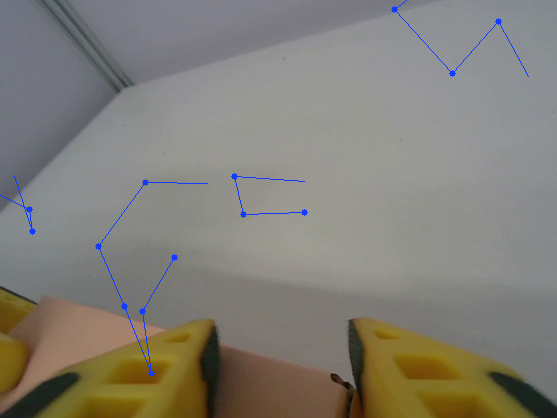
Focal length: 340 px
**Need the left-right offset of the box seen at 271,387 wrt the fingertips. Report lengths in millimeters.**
left: 3

